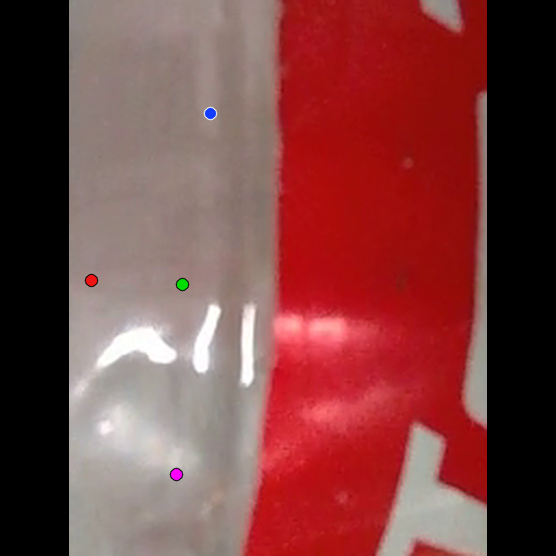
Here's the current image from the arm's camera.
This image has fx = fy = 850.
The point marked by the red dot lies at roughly 0.13 m from the camera.
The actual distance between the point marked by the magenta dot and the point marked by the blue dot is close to 0.06 m.
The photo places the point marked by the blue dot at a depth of 0.13 m.
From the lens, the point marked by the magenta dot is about 0.13 m away.
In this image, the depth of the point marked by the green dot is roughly 0.13 m.
